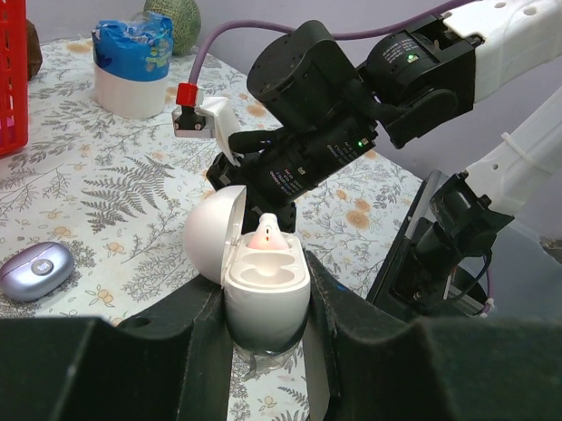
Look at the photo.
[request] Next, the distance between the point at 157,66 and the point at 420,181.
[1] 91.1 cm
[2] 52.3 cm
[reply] [2] 52.3 cm
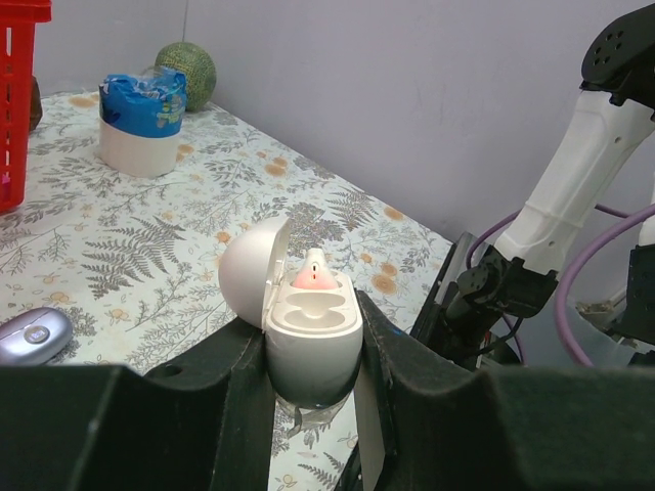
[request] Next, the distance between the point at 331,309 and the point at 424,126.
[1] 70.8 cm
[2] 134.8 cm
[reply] [1] 70.8 cm
